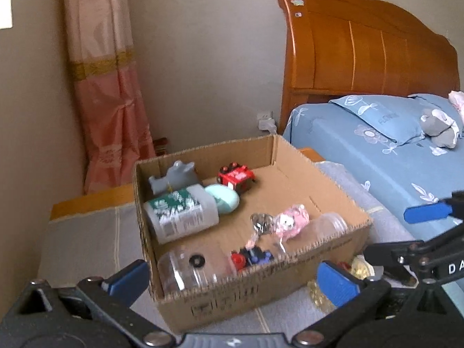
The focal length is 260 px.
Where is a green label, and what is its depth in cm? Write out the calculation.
Pixel: (171, 205)
Edge pixels: (154, 212), (193, 197)
Span in the image = √((193 - 154)² + (212 - 197)²) = 42 px
Real span ≈ 5.3 cm
Depth = focal length · real span / span in the image = 260 · 5.3 / 42 = 32.8 cm
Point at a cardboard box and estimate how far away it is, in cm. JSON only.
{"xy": [289, 179], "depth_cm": 43.9}
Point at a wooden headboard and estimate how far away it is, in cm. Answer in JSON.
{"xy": [347, 44], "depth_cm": 104.9}
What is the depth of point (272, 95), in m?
1.288
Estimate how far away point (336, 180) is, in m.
0.473
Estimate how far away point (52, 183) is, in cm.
51.8
